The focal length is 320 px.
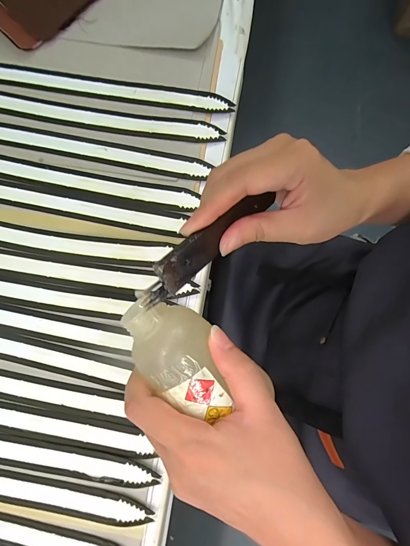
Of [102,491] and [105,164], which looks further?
[105,164]

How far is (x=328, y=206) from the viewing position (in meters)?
0.21

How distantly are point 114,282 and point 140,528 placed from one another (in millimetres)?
299

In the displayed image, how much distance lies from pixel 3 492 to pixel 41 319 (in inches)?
8.39

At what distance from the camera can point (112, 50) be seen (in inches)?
19.60

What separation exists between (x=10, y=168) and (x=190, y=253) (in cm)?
40.9

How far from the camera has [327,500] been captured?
0.19 m

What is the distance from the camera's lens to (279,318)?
0.49 m

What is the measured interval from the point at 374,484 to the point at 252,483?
14.6cm

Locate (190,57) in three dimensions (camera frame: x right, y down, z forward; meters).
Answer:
(-0.022, -0.330, 0.482)

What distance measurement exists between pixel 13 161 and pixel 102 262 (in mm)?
208

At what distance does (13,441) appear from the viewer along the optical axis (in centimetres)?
39.9

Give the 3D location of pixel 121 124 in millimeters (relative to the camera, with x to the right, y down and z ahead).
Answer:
(-125, -222, 471)

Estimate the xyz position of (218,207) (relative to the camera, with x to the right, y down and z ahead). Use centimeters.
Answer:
(0.8, -4.0, 19.4)

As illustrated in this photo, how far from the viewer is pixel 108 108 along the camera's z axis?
0.48 m

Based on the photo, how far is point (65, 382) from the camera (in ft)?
1.35

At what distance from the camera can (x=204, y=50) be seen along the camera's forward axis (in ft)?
1.62

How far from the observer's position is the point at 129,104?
47.6cm

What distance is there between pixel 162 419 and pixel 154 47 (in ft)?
1.73

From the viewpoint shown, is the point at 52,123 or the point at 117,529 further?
the point at 52,123

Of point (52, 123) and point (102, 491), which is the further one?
point (52, 123)
